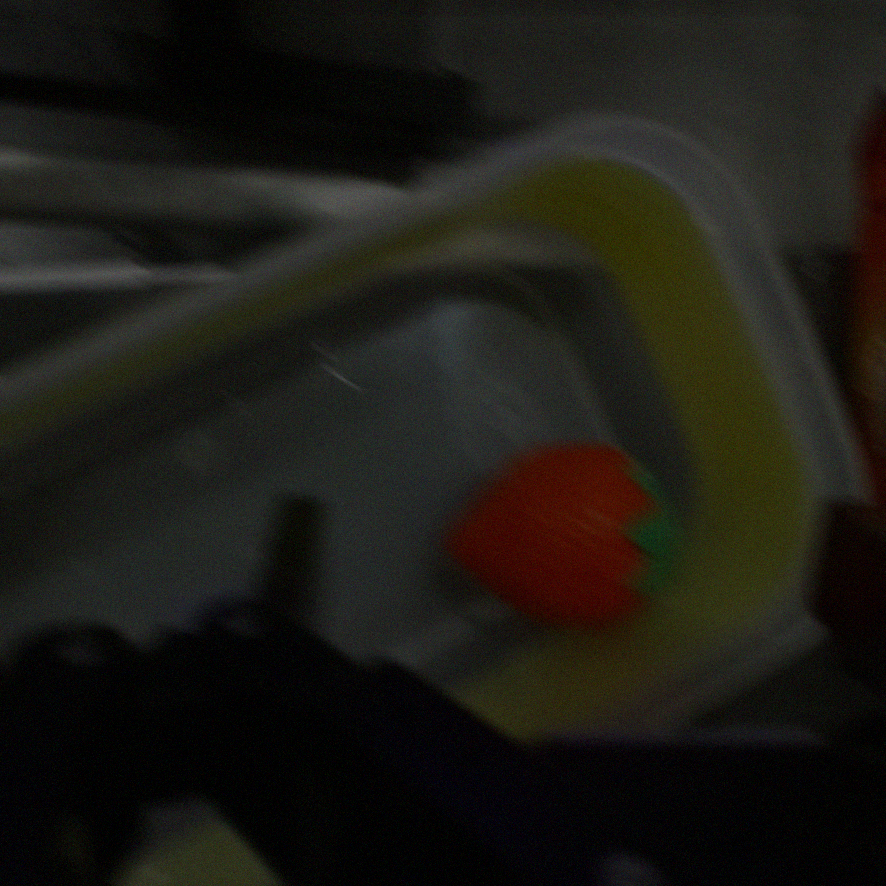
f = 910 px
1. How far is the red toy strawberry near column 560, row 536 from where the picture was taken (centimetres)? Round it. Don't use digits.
Twenty centimetres
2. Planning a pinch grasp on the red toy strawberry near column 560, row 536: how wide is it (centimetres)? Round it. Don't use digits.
Four centimetres
